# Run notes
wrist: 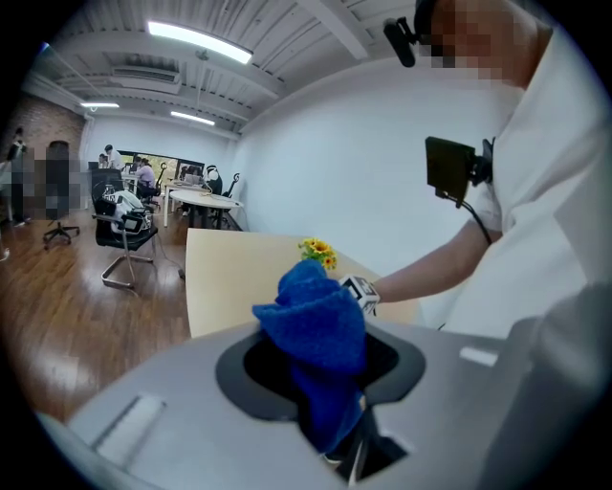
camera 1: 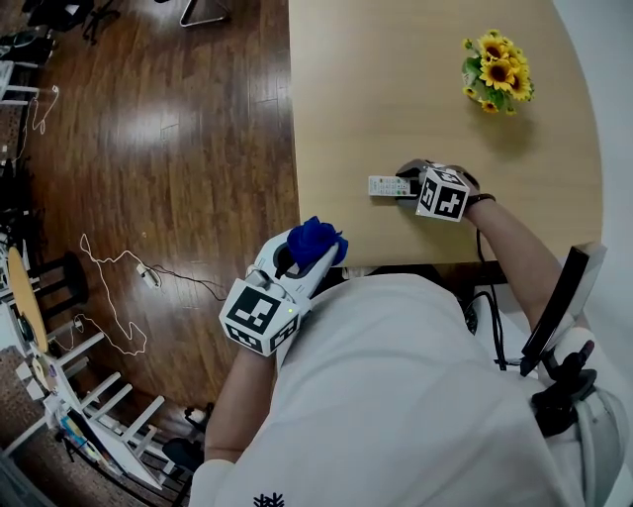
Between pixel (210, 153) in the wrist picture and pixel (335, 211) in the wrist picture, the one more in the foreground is pixel (335, 211) in the wrist picture.
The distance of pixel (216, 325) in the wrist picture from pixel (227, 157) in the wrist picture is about 522 cm.
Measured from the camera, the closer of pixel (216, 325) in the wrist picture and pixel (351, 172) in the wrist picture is pixel (216, 325) in the wrist picture.
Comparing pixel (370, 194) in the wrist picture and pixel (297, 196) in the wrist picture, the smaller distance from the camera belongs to pixel (370, 194) in the wrist picture.
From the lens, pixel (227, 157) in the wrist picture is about 388 cm away.
